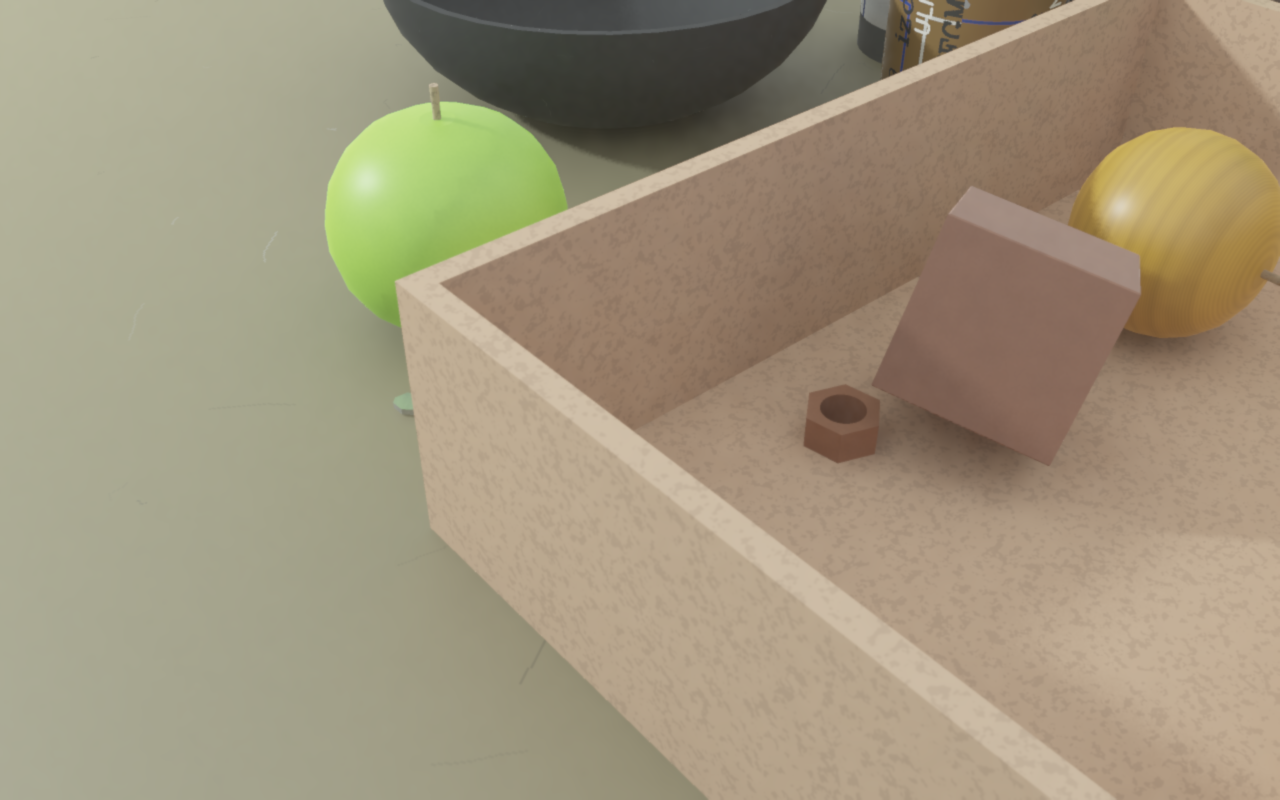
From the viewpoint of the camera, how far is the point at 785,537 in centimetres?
31.8

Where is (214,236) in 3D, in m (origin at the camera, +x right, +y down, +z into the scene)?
(-0.147, -0.056, 0.437)

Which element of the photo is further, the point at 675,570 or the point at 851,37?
the point at 851,37

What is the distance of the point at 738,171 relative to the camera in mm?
326

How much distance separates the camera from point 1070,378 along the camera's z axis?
1.006ft

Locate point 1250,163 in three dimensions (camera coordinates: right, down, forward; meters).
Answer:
(0.169, -0.065, 0.351)

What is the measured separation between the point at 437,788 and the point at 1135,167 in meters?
0.25

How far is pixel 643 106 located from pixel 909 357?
180 mm

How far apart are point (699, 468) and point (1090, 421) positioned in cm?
11.1

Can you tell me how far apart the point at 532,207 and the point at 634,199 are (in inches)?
2.35

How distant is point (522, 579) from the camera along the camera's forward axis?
0.956 ft

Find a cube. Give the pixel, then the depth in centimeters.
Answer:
(1010, 324), 30.8 centimeters

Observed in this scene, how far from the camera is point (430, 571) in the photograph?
12.33 inches

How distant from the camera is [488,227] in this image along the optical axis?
35.0cm

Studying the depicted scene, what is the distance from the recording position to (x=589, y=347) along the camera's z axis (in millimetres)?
321

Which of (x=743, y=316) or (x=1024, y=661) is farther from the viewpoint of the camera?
(x=743, y=316)

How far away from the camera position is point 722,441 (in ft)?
1.14

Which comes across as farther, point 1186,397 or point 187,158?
point 187,158
